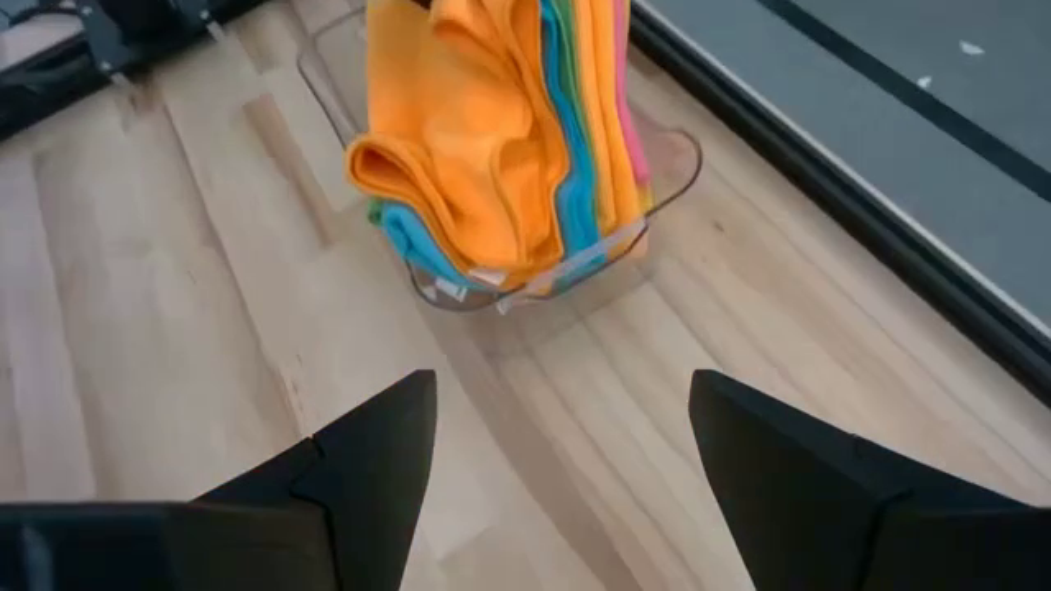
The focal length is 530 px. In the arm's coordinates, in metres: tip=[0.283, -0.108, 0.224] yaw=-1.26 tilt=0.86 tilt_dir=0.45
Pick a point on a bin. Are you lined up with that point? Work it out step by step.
Bin: pixel (674, 164)
Going straight down, the gripper lands at: (604, 515)
Offset right in the picture ~ 0.073 m
Offset up in the picture ~ 0.257 m
Picture right, in the arm's axes = (cos(yaw), sin(yaw)) = (cos(-1.26), sin(-1.26)) = (0.306, -0.952)
Picture up, in the arm's axes = (-sin(yaw), cos(yaw)) = (0.952, 0.306)
Move = offset right * picture right + offset up * picture up = 0.073 * (0.306, -0.952) + 0.257 * (0.952, 0.306) = (0.267, 0.009) m
New position = tip + move = (0.283, -0.108) + (0.267, 0.009) = (0.550, -0.099) m
Distance to move = sqrt(0.267**2 + 0.009**2) = 0.267 m
Lined up (within 0.02 m)? 0.267 >= 0.02, so no
